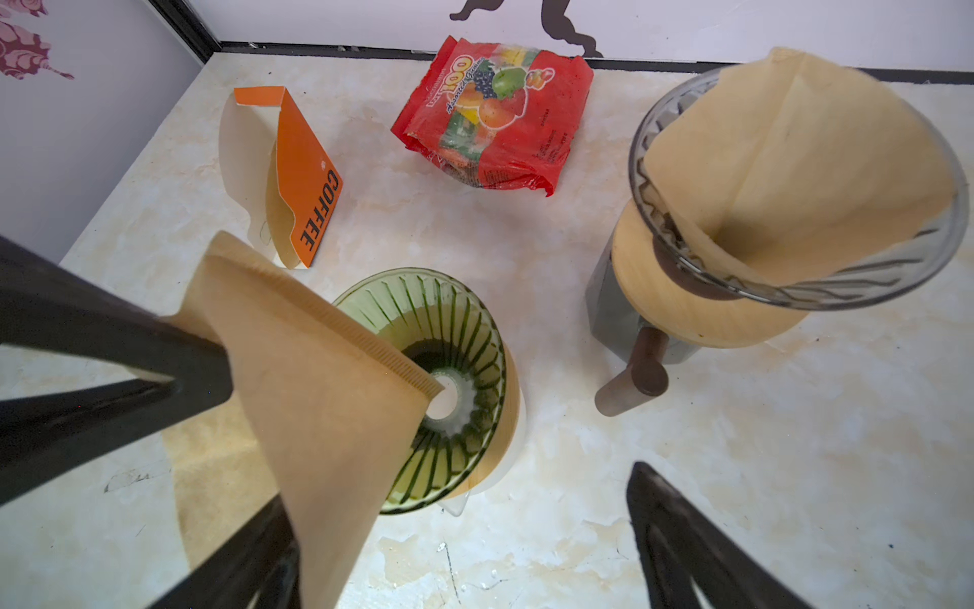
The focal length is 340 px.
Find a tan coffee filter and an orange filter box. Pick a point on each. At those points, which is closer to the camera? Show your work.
Tan coffee filter: pixel (799, 170), depth ≈ 15.5 cm
Orange filter box: pixel (282, 178), depth ≈ 30.4 cm
Comparison: 15.5 < 30.4
Answer: tan coffee filter
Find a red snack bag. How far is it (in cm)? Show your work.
Location: (492, 112)
Opposite edges: (468, 184), (508, 46)
Size in the image = √((508 − 468)² + (184 − 46)²) = 144 px
Actual size ≈ 14.9 cm
Distance from the camera = focal length × actual size ÷ size in the image = 340 × 14.9 ÷ 144 = 35.2 cm
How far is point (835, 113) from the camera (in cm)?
14.1
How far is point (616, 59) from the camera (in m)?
0.417
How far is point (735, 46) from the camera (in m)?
0.371
